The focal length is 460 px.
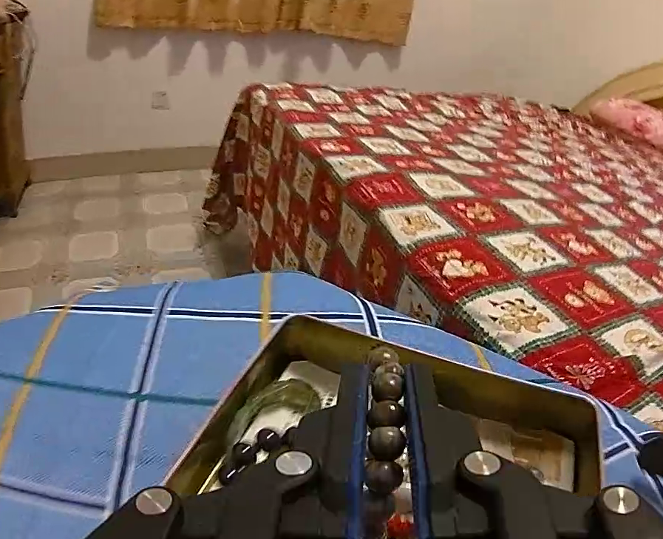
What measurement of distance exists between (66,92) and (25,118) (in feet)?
0.766

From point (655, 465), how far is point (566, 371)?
0.204m

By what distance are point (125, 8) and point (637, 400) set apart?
2038 mm

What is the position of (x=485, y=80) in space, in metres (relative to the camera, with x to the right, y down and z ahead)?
(0.887, -1.118, 2.406)

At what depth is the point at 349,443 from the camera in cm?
7.8

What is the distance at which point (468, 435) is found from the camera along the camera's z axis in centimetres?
8.2

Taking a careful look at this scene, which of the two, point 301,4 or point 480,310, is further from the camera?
point 301,4

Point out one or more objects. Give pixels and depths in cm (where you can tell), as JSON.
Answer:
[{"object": "open tin", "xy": [525, 390], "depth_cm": 24.2}, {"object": "blue checked cloth", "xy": [29, 414], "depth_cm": 22.3}, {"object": "dark bead bracelet", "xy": [386, 440]}]

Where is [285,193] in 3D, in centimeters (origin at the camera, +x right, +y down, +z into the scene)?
(-9.3, -15.1, 90.2)

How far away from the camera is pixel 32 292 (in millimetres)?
1188

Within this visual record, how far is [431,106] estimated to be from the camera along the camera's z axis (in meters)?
1.243

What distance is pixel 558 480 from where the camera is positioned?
0.227 metres

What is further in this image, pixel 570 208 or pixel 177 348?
pixel 570 208

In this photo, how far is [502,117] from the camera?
4.353 ft

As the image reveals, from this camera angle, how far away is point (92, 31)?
1.560m

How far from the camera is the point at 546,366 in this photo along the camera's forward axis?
0.353 meters

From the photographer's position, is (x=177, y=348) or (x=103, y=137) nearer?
(x=177, y=348)

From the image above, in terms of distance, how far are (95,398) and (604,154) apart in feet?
4.636
